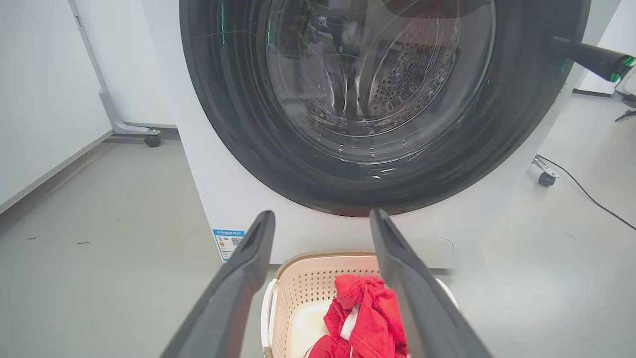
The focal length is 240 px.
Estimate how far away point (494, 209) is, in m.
0.442
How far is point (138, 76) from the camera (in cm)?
79.6
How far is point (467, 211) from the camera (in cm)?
44.5
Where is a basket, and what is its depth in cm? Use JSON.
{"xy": [301, 287], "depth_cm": 45.0}
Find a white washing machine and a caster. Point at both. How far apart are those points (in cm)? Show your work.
White washing machine: pixel (358, 105), depth ≈ 37.2 cm
Caster: pixel (153, 140), depth ≈ 93.7 cm
Gap across the image ≈ 71.4 cm
Depth gap = 93.7 - 37.2 = 56.5 cm
Total distance = sqrt(gap across the image^2 + depth gap^2) = sqrt(71.4^2 + 56.5^2) = 91.1 cm
